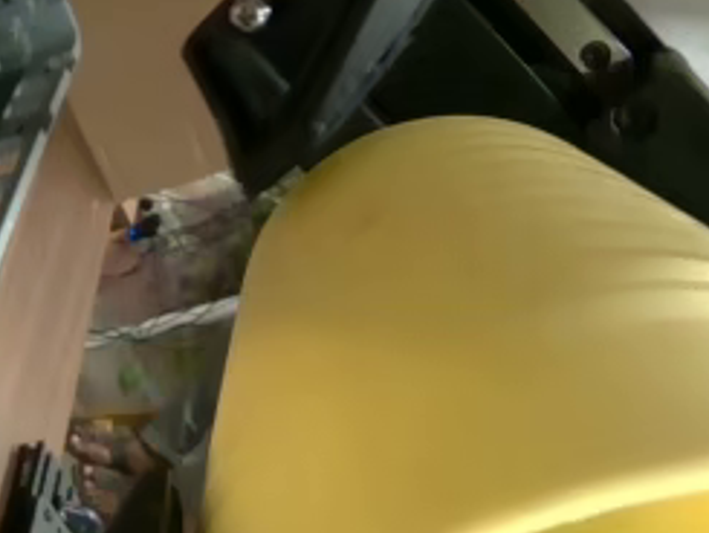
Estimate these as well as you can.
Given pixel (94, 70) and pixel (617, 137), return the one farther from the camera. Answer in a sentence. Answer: My answer is pixel (94, 70).
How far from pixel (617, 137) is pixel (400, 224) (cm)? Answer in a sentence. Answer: I'd say 10.0 cm.
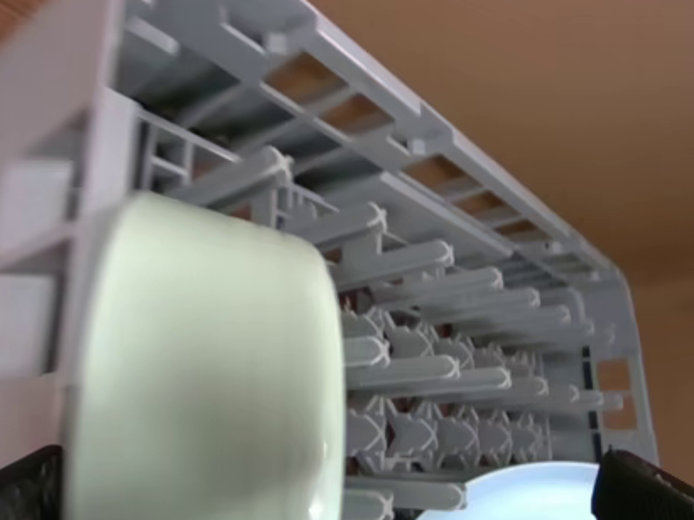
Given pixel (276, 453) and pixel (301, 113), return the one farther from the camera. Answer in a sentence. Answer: My answer is pixel (301, 113).
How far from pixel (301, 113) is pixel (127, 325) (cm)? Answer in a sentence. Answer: I'd say 17.6 cm.
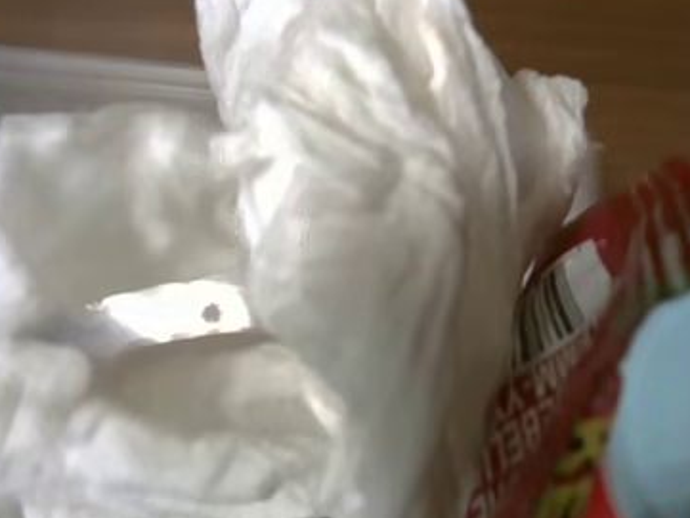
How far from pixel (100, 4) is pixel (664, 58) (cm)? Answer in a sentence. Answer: I'd say 30.4 cm.
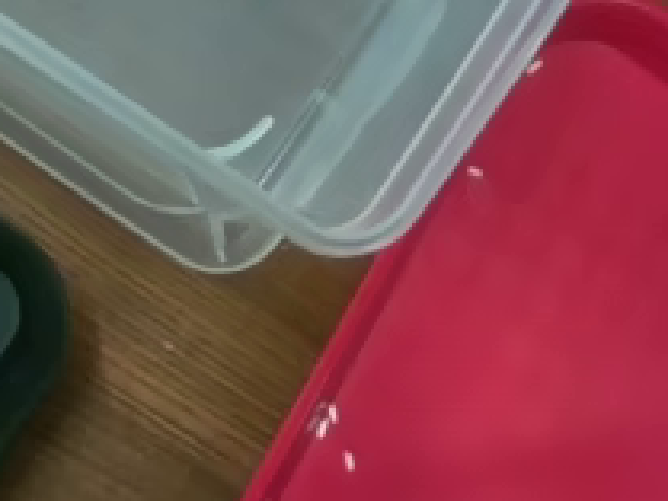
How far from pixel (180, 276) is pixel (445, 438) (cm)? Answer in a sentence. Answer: I'd say 10.2 cm.
